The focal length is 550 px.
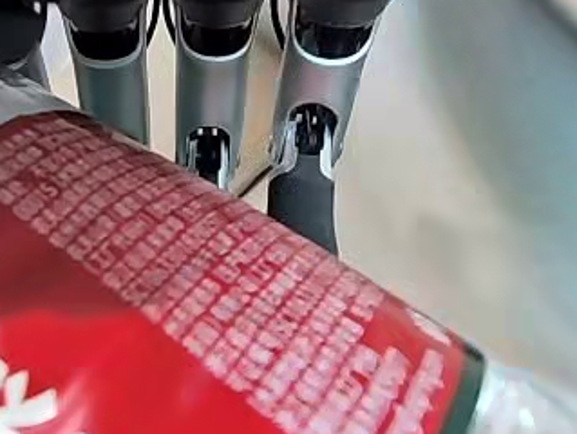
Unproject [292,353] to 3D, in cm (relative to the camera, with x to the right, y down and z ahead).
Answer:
(0.0, 1.7, 7.1)

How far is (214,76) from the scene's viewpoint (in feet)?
0.421

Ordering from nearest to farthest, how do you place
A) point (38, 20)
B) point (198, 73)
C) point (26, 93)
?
point (38, 20) → point (26, 93) → point (198, 73)

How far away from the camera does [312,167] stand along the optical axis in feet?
0.458

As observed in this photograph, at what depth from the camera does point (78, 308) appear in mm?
67

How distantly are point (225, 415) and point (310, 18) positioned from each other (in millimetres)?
77

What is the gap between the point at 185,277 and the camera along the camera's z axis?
7.3cm

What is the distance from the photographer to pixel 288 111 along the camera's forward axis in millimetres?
134

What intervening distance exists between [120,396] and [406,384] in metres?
0.035

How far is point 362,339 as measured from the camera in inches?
2.96

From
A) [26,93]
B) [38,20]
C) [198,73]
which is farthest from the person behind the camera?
[198,73]

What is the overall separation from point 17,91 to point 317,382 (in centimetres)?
6.6

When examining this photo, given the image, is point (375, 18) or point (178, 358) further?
point (375, 18)

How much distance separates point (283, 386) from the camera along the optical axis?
68mm

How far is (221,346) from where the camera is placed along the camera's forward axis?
0.226ft

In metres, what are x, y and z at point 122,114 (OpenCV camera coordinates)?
(-0.042, -0.026, 0.133)

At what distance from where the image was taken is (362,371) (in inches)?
2.85

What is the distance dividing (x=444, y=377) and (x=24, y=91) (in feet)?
0.253

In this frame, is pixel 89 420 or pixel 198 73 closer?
pixel 89 420

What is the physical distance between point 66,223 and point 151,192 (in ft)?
0.045

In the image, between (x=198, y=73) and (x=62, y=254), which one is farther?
(x=198, y=73)

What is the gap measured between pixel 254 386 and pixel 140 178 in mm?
35

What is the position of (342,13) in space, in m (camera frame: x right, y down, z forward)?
(0.010, -0.038, 0.105)
